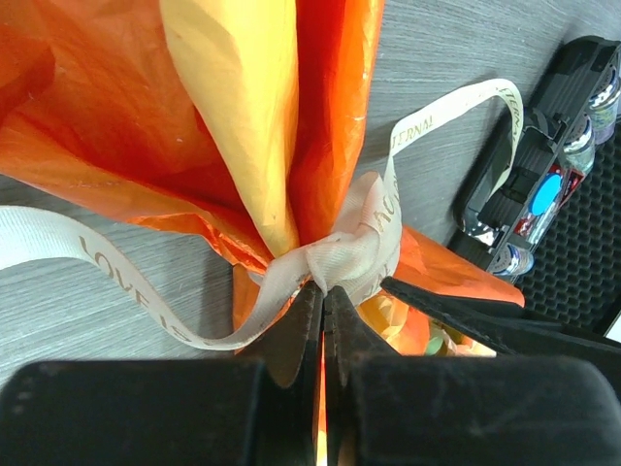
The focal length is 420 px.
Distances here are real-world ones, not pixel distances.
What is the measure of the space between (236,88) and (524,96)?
423mm

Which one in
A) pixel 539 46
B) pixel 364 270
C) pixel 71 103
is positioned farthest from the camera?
pixel 539 46

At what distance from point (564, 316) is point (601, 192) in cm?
20.2

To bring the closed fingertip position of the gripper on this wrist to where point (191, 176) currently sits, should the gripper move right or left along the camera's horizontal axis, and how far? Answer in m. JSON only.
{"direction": "left", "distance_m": 0.048}

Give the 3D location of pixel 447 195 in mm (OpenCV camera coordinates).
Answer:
(133, -36, 398)

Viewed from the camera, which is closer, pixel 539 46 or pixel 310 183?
pixel 310 183

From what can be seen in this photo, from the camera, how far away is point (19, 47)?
117 mm

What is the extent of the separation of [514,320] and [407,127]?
0.15m

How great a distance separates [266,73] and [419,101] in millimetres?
210

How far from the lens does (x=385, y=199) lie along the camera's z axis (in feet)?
0.56

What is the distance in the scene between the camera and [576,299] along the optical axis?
2.126 feet

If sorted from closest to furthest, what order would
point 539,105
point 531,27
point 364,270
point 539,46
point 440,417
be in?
point 440,417 → point 364,270 → point 531,27 → point 539,46 → point 539,105

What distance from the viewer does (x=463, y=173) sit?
40.1cm

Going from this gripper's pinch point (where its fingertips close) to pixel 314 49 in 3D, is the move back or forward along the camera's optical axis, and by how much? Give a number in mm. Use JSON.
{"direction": "back", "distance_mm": 29}

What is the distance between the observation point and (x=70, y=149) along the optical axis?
0.14 metres

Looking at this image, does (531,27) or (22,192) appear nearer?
(22,192)

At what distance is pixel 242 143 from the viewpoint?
104 mm

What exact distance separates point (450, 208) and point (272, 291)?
1.068 ft

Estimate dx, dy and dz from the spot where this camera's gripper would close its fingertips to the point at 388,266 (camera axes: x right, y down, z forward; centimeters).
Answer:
(2.9, -0.5, 2.2)

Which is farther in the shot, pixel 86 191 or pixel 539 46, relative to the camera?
pixel 539 46

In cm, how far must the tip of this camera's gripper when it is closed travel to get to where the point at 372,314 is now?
6.6

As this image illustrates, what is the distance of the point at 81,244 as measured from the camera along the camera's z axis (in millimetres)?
153

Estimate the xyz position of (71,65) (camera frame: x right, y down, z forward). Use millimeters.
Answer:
(-71, -50, 127)

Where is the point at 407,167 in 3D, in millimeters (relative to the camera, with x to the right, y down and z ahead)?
(72, -49, 310)

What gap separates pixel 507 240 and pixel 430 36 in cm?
26.8

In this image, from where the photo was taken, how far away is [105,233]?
0.523 feet

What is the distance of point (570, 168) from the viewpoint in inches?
18.89
